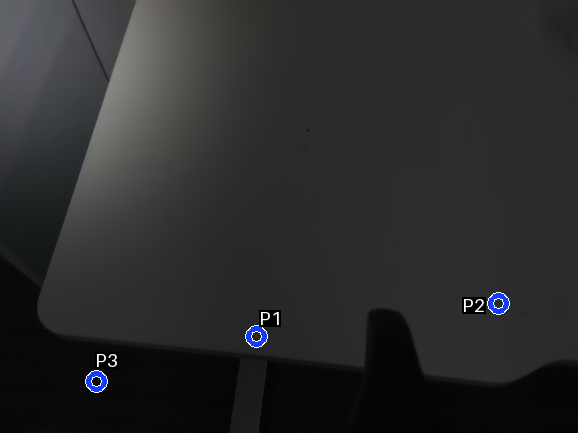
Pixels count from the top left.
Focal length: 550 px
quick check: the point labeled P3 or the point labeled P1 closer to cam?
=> The point labeled P1.
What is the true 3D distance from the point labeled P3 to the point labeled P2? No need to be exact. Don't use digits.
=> One thousand ninety-six millimetres.
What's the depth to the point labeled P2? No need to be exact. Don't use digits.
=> Four hundred seventy-seven millimetres.
